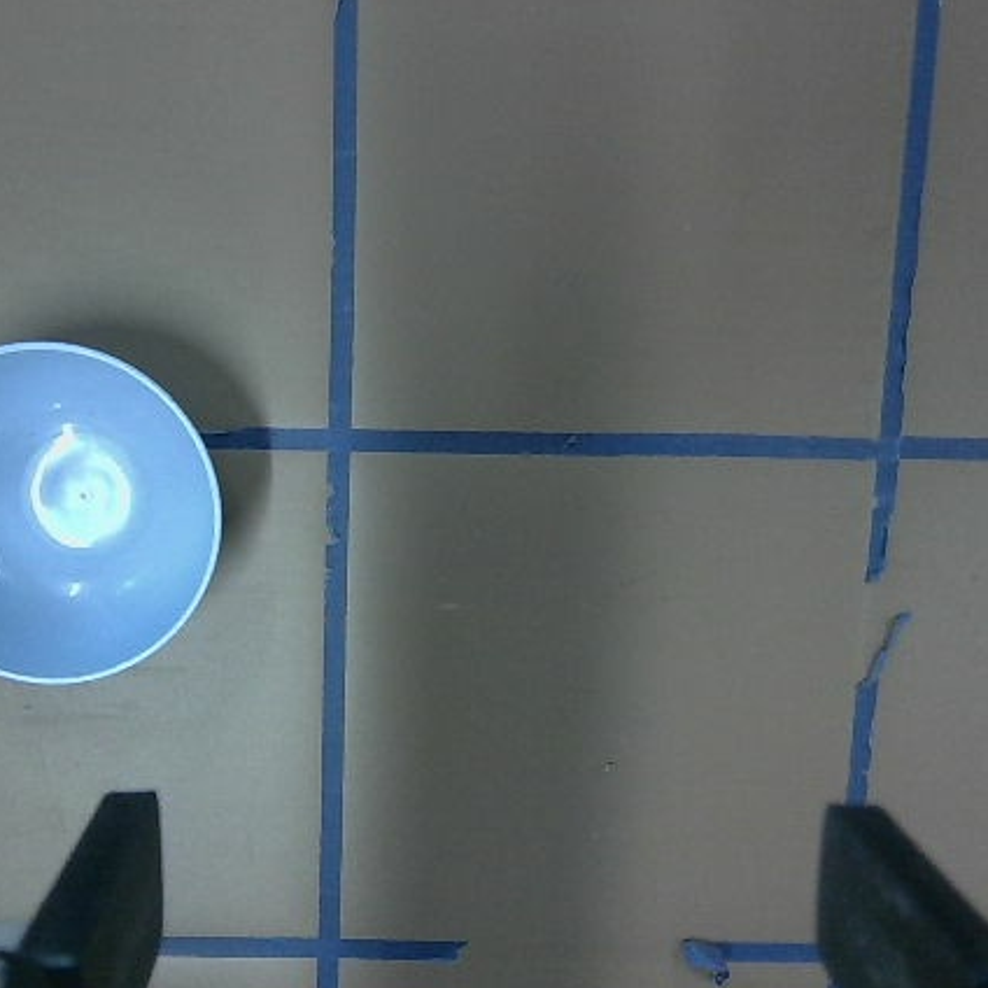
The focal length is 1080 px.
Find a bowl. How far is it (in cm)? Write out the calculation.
Location: (45, 490)
Edge pixels: (47, 343), (47, 681)
Span in the image = 681 - 343 = 338 px
Physical span ≈ 13.5 cm
Depth = focal length × physical span / span in the image = 1080 × 13.5 / 338 = 43.1 cm
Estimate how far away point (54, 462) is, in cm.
47.0
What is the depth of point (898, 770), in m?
0.491
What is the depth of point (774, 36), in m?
0.445
